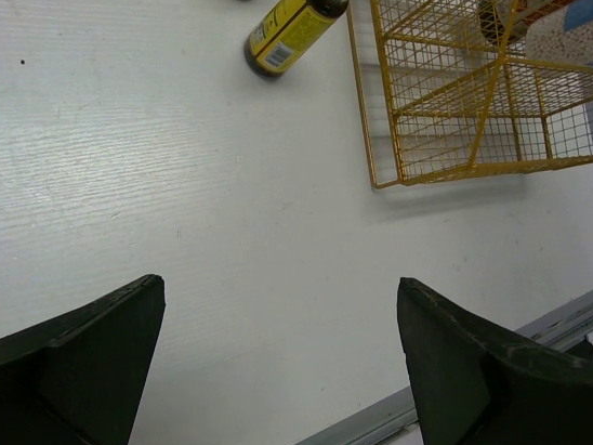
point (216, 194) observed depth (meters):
0.357
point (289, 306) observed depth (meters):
0.378
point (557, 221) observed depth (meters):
0.590
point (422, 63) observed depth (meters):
0.484
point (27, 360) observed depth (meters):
0.074
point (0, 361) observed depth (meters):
0.072
